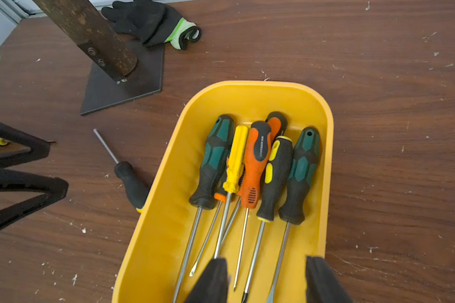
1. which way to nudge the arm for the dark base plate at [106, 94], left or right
Confirmed: left.
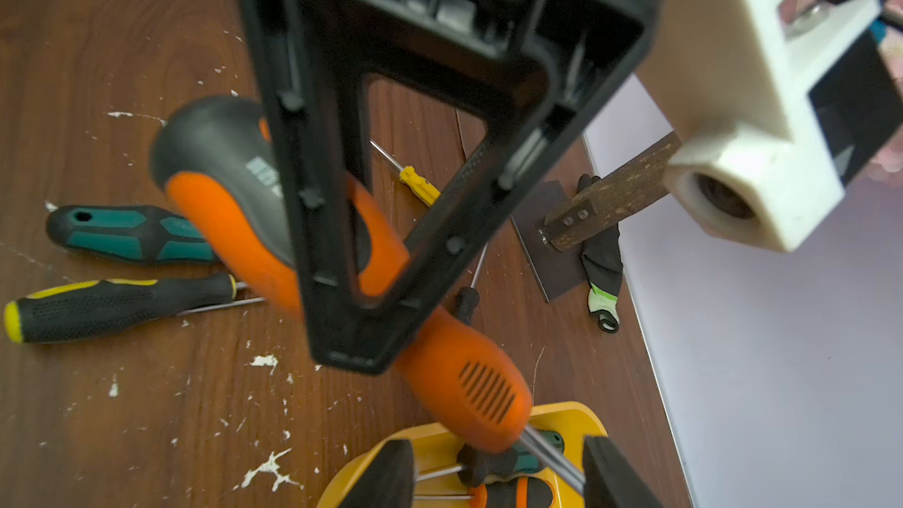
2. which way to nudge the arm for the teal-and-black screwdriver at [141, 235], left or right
Confirmed: left.
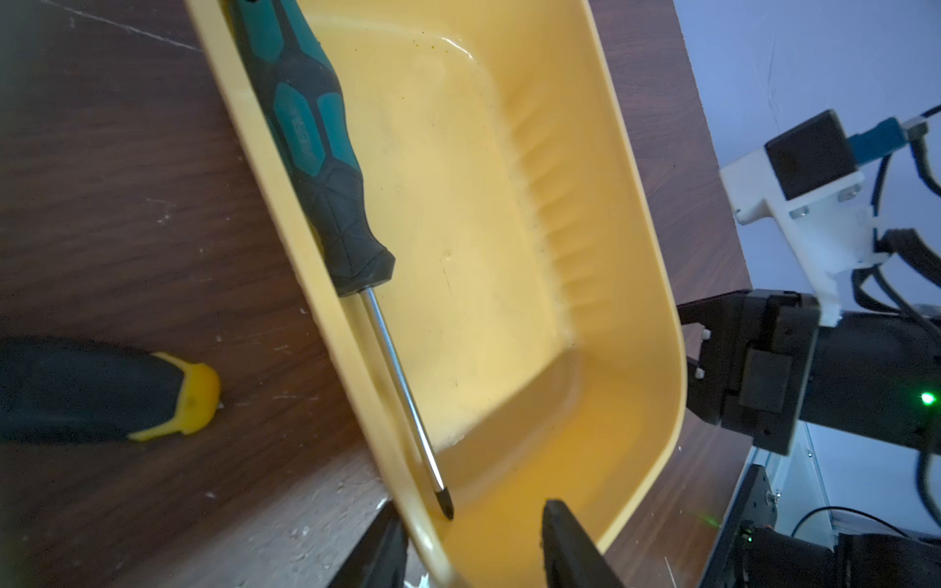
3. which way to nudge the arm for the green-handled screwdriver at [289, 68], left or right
Confirmed: left.
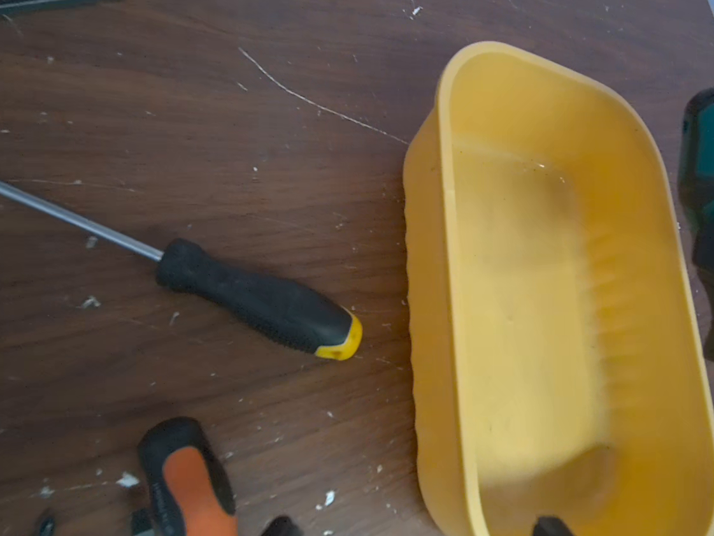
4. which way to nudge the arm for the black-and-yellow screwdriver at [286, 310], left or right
Confirmed: left.
